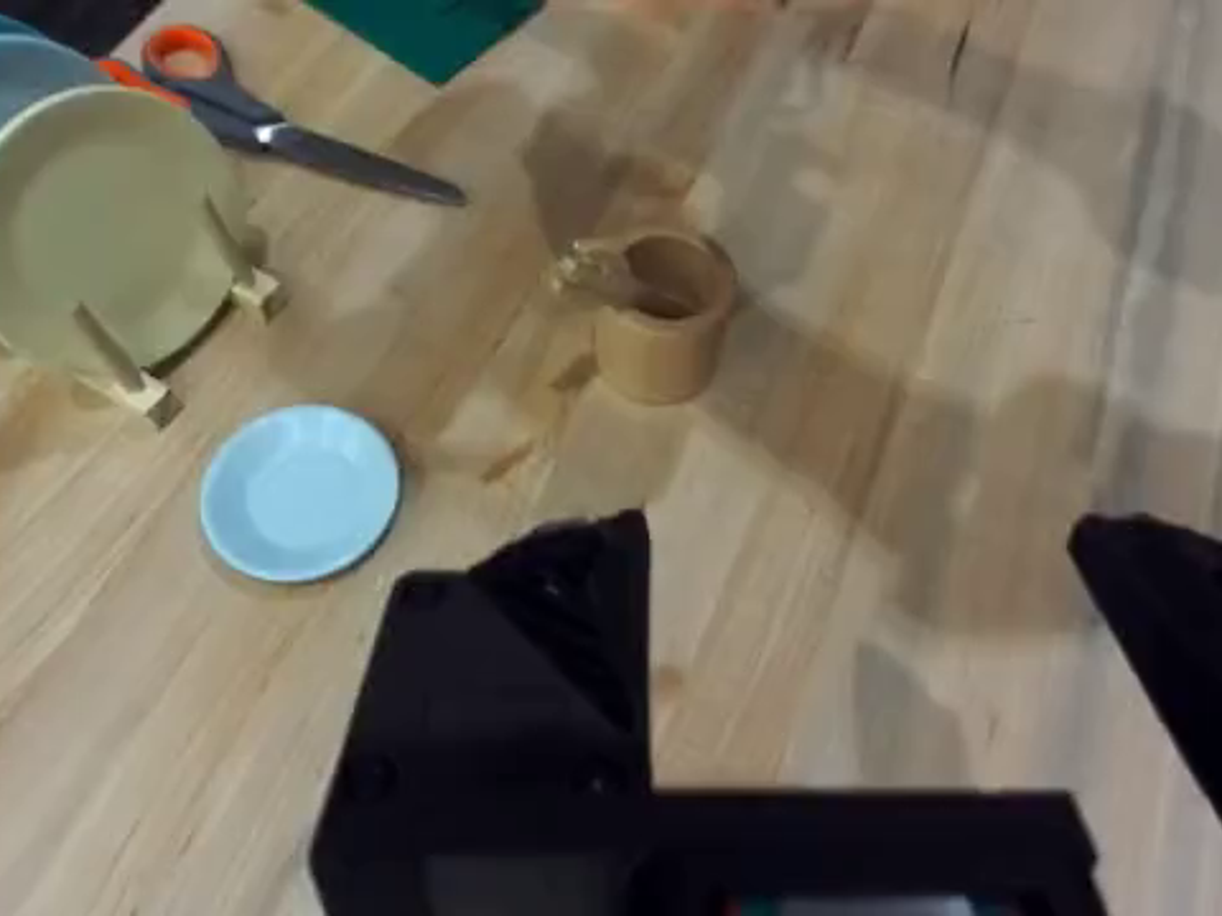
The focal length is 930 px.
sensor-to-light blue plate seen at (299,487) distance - 38.8 cm
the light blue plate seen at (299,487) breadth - 7.8 cm
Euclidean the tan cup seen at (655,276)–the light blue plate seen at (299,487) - 17.6 cm
